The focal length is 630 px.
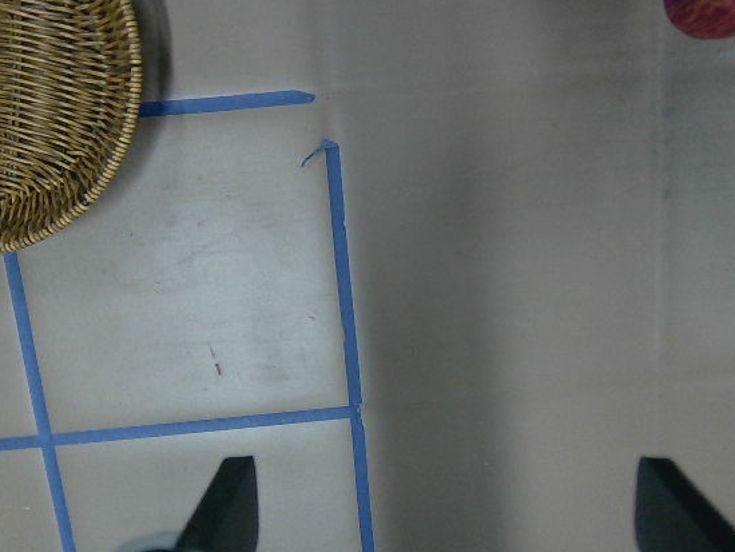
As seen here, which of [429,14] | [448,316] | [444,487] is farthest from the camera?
[444,487]

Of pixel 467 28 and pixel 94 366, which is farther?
pixel 94 366

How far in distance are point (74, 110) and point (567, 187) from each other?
1.157ft

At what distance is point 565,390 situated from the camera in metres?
0.491

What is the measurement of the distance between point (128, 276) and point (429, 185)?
0.757 ft

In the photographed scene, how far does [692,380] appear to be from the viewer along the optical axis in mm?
491

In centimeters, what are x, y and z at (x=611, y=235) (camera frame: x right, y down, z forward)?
(18.3, -3.0, 46.3)

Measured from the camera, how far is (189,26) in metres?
0.426

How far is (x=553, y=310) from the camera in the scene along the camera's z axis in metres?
0.476

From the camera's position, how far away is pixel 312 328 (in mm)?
477

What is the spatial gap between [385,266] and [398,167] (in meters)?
0.074

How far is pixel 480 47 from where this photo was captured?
431mm

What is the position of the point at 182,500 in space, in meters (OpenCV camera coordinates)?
(-0.149, 0.181, 0.508)

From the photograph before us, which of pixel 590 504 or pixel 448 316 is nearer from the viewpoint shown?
pixel 448 316

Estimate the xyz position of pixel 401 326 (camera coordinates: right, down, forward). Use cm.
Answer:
(2.6, 3.9, 47.7)

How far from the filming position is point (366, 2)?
0.424m

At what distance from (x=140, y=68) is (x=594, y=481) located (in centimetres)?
46.1

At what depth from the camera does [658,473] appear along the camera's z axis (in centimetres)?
12.4

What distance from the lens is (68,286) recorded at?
46.7cm

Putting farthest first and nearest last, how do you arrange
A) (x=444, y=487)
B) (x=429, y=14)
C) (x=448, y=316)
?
(x=444, y=487)
(x=448, y=316)
(x=429, y=14)

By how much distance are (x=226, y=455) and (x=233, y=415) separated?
0.035 m

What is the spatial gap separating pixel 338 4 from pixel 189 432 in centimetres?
33.8

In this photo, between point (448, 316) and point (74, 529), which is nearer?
point (448, 316)
